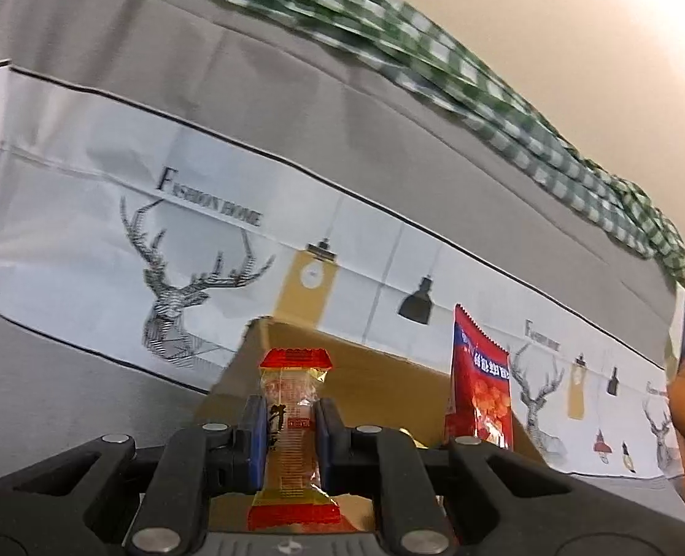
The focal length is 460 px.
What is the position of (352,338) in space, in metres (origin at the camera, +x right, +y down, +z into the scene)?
(0.013, 0.080, 0.607)

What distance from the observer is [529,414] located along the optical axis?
0.733 metres

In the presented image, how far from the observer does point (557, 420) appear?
77.2 cm

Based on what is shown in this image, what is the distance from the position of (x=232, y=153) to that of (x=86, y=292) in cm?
22.9

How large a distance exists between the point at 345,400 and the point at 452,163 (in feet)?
1.286

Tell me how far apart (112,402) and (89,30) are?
1.306ft

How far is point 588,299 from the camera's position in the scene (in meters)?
0.853

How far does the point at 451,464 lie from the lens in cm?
9.1

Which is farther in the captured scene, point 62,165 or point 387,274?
point 387,274

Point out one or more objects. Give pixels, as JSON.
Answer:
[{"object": "small red-and-clear snack sachet", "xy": [294, 422]}]

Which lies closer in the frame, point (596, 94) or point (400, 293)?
point (400, 293)

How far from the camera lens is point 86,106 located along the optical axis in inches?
16.56

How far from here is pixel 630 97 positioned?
89.2 cm

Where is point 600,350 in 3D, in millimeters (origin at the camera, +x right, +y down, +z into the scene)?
(579, 153, 890)

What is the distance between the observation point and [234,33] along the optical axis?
1.537 feet

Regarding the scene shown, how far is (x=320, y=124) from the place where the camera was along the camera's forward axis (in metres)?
0.542

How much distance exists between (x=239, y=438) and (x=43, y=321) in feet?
1.187

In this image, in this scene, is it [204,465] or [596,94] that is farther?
[596,94]
